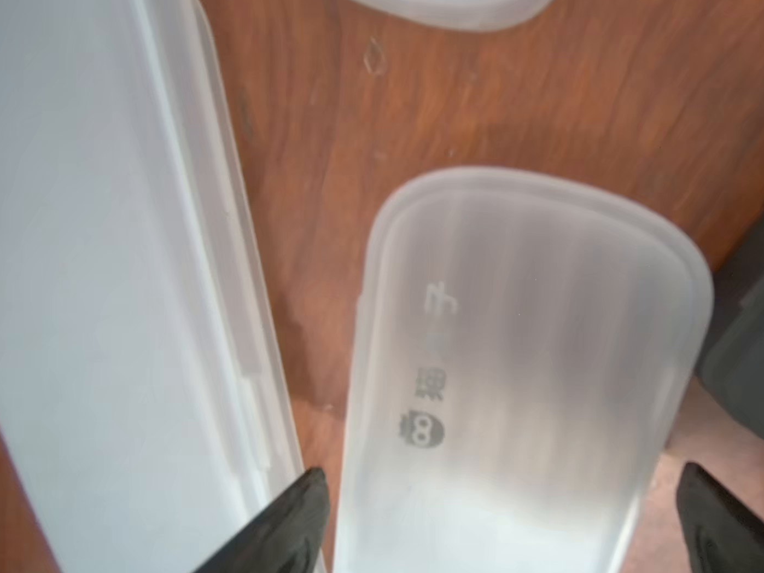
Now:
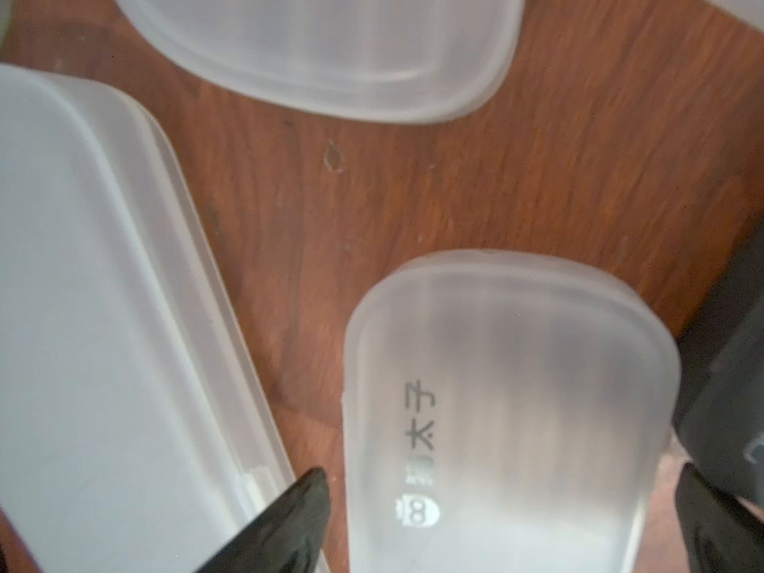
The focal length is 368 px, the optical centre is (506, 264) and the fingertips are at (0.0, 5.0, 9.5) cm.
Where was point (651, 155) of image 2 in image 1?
[697, 89]
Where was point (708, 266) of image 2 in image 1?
[744, 210]
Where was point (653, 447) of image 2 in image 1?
[671, 394]
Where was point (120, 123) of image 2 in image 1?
out of view
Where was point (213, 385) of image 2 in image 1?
[220, 280]
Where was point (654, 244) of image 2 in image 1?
[690, 182]
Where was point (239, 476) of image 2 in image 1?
[237, 382]
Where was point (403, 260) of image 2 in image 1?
[432, 173]
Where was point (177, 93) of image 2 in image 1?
out of view
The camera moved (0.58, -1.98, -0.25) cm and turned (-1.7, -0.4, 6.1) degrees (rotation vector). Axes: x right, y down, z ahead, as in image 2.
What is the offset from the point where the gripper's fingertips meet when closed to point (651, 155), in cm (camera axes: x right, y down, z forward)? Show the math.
In image 1: (697, 89)
Lens distortion: small
Corrected for the turn = (697, 89) rotated by (1.7, 0.4, -6.1) degrees = (683, 55)
Parallax in y = 55 - 155 = -100 px
Pixels from centre = 55 - 264 = -209 px
Depth = (focal length * move down - pixels from centre * move ahead) / parallax = (368 * (-1.98) - (-209) * (-0.25)) / (-100) = (-728.64 - 52.25) / (-100) = -780.89 / (-100) = 7.8 cm
Right of the camera = (x - centre x) * depth / focal length = (651 - 506) * 7.8 / 368 = 3.1 cm
Down from the camera = (y - centre y) * depth / focal length = (155 - 264) * 7.8 / 368 = -2.3 cm
From the fingertips = (right, down, depth) - fingertips = (3.1, -2.3, 7.8) - (0.0, 5.0, 9.5) = (3.1, -7.3, -1.7) cm
Would the fingertips close on that exact spot? no
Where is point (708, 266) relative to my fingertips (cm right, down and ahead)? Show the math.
In image 1: (744, 210)
Lens distortion: small
Corrected for the turn = (744, 210) rotated by (1.7, 0.4, -6.1) degrees = (741, 173)
Parallax in y = 173 - 266 = -93 px
Pixels from centre = 173 - 264 = -91 px
Depth = (focal length * move down - pixels from centre * move ahead) / parallax = (368 * (-1.98) - (-91) * (-0.25)) / (-93) = (-728.64 - 22.75) / (-93) = -751.39 / (-93) = 8.1 cm
Right of the camera = (x - centre x) * depth / focal length = (708 - 506) * 8.1 / 368 = 4.4 cm
Down from the camera = (y - centre y) * depth / focal length = (266 - 264) * 8.1 / 368 = 0.0 cm
From the fingertips = (right, down, depth) - fingertips = (4.4, 0.0, 8.1) - (0.0, 5.0, 9.5) = (4.4, -5.0, -1.4) cm
Would the fingertips close on that exact spot? no
